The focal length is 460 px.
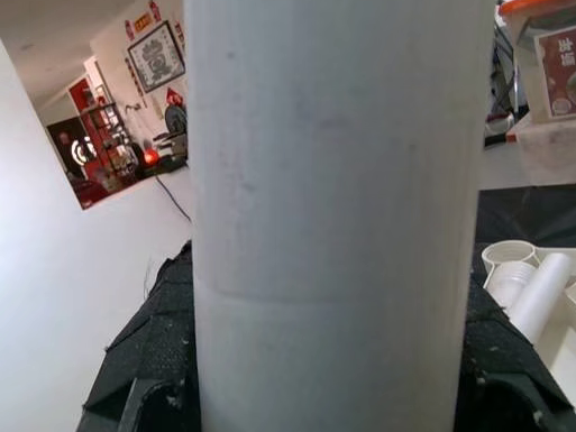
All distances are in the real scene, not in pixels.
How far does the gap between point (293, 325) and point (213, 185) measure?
0.063 ft

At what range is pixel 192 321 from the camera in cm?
6.9

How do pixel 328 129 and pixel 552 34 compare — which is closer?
pixel 328 129

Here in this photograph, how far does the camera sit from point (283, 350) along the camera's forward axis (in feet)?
0.179

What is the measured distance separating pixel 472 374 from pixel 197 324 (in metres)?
0.038

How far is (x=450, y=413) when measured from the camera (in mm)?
64

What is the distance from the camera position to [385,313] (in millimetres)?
55

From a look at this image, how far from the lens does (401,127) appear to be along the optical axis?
0.175 ft

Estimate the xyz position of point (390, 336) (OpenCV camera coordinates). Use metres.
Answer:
(0.012, 0.014, 0.056)

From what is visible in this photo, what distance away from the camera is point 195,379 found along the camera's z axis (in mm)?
62

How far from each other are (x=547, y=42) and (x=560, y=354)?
0.865 metres

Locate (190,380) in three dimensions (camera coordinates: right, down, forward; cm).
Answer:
(-1.3, 2.2, 6.1)

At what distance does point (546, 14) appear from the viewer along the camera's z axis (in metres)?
1.018

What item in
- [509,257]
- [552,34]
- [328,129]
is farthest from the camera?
[552,34]

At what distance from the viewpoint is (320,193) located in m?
0.053

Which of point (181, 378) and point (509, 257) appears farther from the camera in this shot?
point (509, 257)

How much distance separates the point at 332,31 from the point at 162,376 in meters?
0.048
